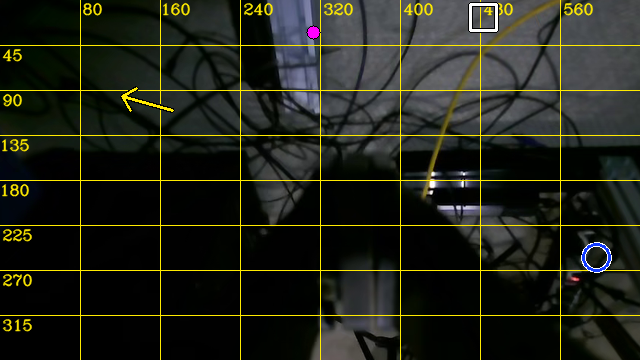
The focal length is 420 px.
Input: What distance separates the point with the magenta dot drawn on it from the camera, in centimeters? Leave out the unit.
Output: 59.6
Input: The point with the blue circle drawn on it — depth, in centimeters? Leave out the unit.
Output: 78.1
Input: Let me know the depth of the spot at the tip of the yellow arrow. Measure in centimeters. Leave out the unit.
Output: 79.0
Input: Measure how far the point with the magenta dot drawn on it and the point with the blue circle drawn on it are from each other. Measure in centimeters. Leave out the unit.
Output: 70.1
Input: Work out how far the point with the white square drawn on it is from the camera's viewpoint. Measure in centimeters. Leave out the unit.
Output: 59.0
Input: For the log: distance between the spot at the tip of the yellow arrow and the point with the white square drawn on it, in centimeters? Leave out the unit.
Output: 62.1
